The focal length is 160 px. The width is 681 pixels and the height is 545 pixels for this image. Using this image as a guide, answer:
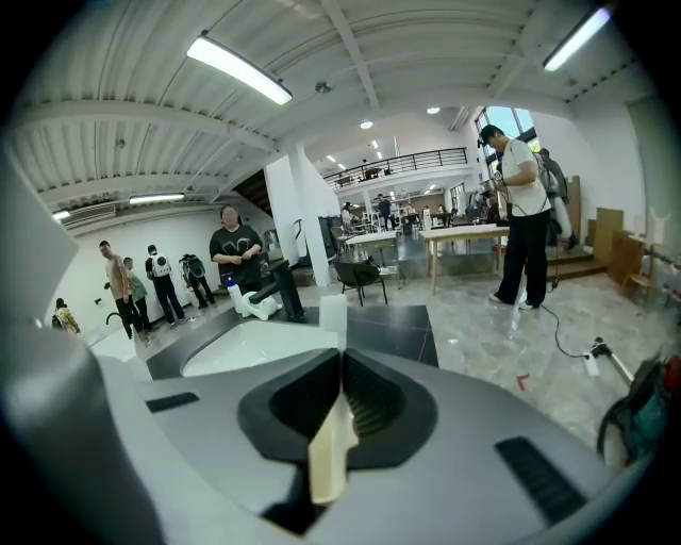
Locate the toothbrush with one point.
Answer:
[330, 448]

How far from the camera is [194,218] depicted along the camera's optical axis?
3327 millimetres

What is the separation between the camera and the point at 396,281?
2341 mm

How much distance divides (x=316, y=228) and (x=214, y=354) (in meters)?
2.54

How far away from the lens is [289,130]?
6.937 ft

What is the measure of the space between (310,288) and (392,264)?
4.911 feet

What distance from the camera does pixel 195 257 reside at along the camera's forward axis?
2.30 m

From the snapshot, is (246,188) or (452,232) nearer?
(452,232)

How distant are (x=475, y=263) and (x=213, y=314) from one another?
462.2 centimetres

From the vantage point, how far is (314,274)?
2.92m

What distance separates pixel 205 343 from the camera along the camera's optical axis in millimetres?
406

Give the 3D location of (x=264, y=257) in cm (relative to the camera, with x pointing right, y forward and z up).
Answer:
(-165.4, 333.4, 28.9)

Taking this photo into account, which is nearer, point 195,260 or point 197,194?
point 195,260

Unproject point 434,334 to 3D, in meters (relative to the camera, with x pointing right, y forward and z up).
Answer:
(0.799, 1.180, -0.544)

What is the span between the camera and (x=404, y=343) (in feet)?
0.95

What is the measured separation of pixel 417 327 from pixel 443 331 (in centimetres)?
118.6

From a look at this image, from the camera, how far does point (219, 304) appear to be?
3053 millimetres

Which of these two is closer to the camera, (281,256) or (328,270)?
(328,270)
